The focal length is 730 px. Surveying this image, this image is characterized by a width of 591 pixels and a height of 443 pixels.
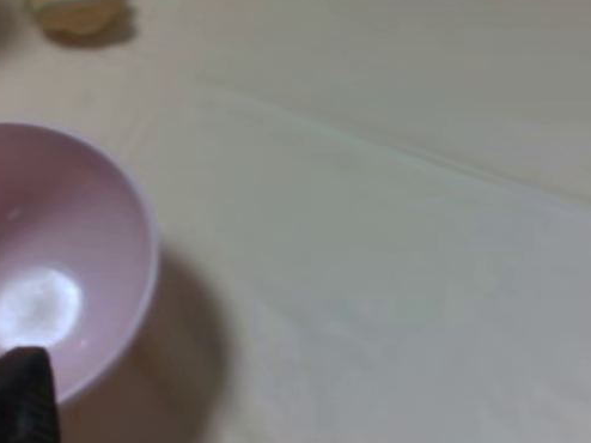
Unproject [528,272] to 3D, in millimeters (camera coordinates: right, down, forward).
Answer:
(131, 29, 410)

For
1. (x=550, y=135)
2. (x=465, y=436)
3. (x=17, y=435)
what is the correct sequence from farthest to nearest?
1. (x=550, y=135)
2. (x=465, y=436)
3. (x=17, y=435)

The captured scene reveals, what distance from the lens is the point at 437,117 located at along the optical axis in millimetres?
459

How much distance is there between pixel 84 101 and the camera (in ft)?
1.464

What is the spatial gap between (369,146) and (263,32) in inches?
4.30

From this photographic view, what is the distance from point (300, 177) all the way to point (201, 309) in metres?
0.100

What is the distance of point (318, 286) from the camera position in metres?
0.397

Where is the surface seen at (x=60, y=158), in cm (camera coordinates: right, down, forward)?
(-11.5, -3.1, 36.1)

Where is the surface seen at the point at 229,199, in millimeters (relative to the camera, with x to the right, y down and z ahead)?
(-38, -13, 420)

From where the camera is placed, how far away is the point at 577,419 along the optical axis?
14.63 inches

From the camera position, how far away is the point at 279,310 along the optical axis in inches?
15.30

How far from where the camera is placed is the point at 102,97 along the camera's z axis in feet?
1.470

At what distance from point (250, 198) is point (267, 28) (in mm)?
131

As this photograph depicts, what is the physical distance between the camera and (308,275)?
400 mm

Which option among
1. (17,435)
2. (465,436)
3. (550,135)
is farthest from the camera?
(550,135)

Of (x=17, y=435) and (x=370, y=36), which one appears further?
(x=370, y=36)

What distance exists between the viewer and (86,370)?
0.346 m

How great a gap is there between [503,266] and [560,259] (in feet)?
0.114

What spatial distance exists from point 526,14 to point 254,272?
0.275 meters

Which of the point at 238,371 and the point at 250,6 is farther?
the point at 250,6

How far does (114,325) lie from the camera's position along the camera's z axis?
359mm

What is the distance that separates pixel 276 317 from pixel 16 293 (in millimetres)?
133

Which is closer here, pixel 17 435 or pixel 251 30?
pixel 17 435
